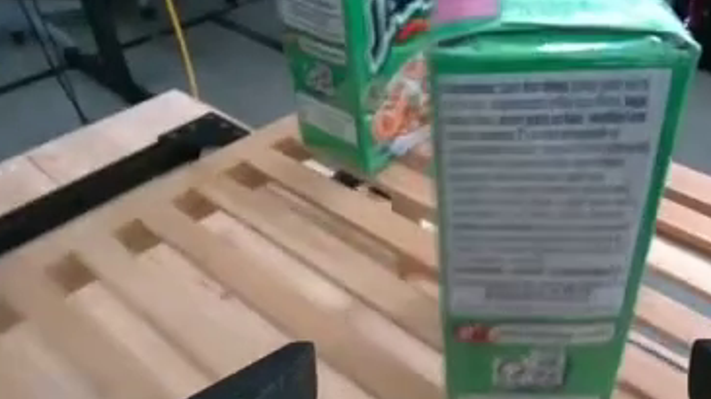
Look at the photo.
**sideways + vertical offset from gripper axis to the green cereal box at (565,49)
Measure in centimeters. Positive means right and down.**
[0.7, -5.2]

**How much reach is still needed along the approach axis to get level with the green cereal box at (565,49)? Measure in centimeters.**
0.8

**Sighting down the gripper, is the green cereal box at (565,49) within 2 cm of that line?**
Nope.

